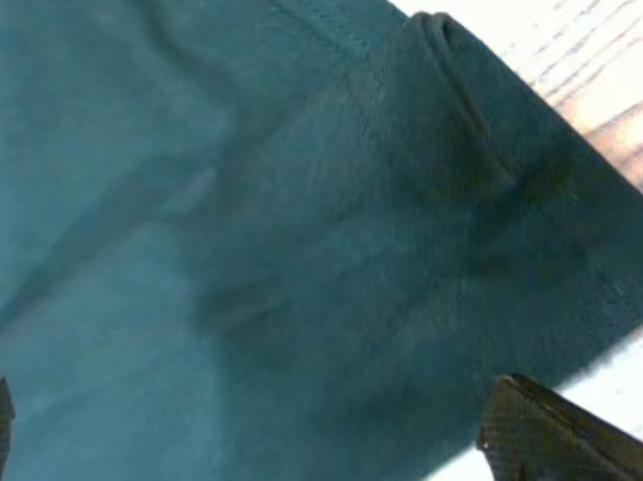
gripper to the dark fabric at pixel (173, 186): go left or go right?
Left

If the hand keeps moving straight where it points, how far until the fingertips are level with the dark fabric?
Roughly 9.5 centimeters

